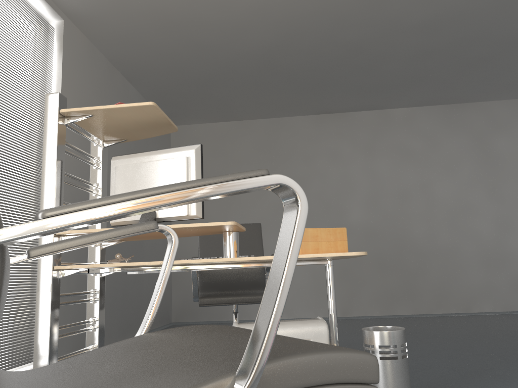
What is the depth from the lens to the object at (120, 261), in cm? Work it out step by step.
Edge pixels: (107, 261), (130, 260)
True size parallel to the image plane: about 12.9 cm
Size in pixels = sqrt((130 - 107)^2 + (261 - 260)^2) = 23 px
Focal length: about 450 px
Distance = focal length * true size / size in pixels = 450 * 12.9 / 23 = 252.4 cm
